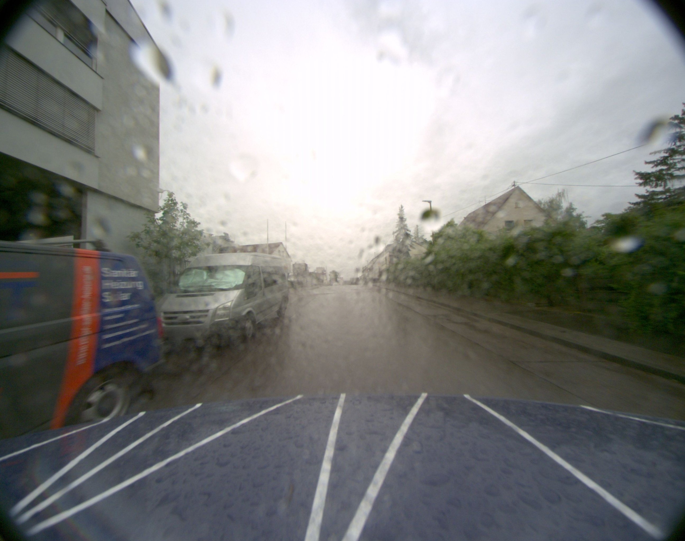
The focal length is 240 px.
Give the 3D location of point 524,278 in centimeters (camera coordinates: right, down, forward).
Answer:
(688, 22, 917)

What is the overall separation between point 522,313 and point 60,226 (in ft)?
77.3

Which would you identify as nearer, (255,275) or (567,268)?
(255,275)

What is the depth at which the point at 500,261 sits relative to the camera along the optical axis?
9.42 meters

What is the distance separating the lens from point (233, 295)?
556 cm

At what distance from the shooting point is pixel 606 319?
249 inches

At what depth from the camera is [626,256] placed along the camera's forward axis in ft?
16.8

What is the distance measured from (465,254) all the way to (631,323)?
687cm

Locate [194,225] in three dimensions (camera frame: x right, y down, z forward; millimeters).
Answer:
(-7016, -2251, 11328)

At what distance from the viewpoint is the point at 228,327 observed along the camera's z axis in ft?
16.2

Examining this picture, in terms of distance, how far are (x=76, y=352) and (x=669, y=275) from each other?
8.66 metres

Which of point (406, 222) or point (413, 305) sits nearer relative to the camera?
point (413, 305)

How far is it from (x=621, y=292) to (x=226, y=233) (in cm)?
7375

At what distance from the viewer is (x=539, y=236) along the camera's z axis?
8.00 meters

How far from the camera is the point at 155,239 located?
11.0m

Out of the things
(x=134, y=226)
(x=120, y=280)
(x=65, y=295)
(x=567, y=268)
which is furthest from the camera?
(x=134, y=226)

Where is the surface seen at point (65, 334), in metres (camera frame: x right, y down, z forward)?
(-2.43, 0.54, 2.10)

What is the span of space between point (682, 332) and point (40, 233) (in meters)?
26.4

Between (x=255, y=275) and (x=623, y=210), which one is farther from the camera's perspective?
(x=623, y=210)

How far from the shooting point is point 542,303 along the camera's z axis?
314 inches

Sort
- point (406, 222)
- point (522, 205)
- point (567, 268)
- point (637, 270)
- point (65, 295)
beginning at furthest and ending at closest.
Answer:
point (406, 222), point (522, 205), point (567, 268), point (637, 270), point (65, 295)

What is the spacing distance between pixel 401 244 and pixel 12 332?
33706mm

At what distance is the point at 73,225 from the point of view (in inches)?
539
